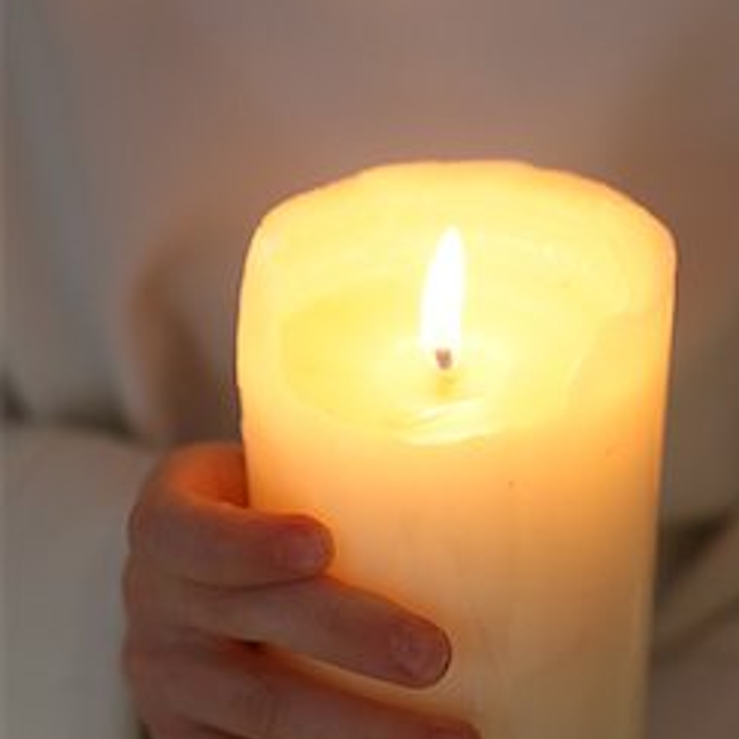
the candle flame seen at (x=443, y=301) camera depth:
0.54 meters.
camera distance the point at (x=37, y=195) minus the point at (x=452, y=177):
0.12 meters.
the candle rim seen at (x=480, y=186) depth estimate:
0.57 meters.
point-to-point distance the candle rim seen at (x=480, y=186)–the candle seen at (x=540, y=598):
0.08 meters.
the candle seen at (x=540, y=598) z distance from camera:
0.55 meters.
